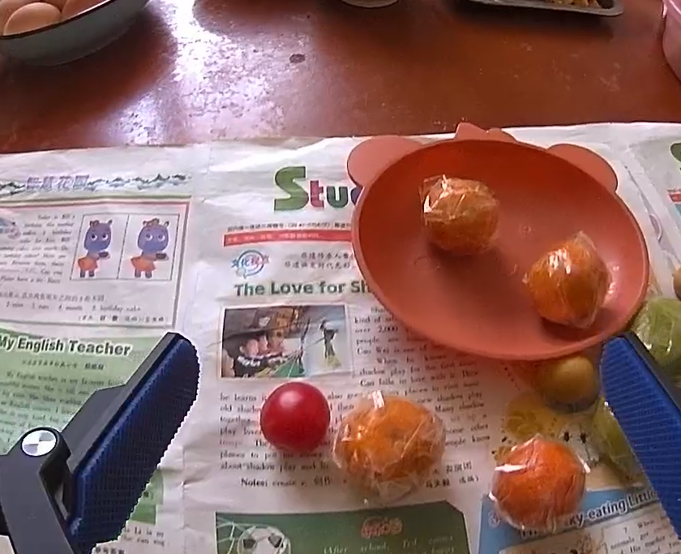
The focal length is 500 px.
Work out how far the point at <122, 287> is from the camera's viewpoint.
24.5 cm.
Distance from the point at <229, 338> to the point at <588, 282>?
16.7 cm.
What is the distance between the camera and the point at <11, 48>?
30.3 cm.
